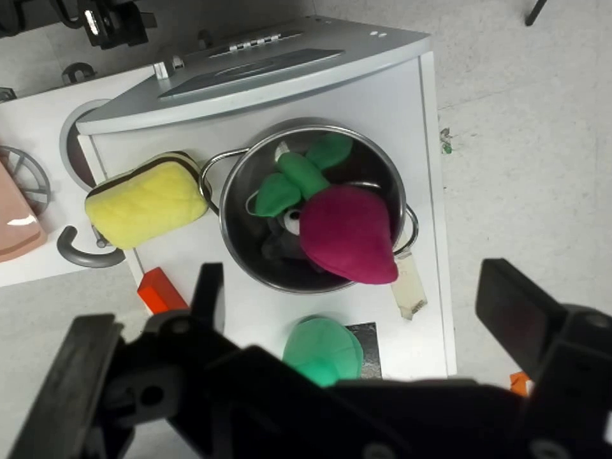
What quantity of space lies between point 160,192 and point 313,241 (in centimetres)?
10.6

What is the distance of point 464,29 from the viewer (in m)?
1.02

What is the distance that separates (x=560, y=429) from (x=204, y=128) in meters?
0.30

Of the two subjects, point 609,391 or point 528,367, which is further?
point 528,367

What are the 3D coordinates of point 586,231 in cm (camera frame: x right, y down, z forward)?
(68.6, 0.5, 121.1)

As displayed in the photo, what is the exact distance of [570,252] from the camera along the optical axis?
1236 millimetres

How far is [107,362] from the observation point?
0.10 meters

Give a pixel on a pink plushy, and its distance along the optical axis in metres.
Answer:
(350,233), 0.295 metres

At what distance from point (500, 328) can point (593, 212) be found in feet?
3.99

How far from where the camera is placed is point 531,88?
1.07 meters

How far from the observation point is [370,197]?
12.32 inches

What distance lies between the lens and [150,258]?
0.38 meters

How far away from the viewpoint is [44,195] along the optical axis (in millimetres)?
718

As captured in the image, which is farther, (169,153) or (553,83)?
(553,83)

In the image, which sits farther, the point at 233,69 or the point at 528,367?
the point at 233,69

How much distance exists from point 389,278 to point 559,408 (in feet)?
0.73

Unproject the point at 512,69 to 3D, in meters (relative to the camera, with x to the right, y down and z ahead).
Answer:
(0.445, -0.346, 1.052)

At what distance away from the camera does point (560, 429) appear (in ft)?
0.25
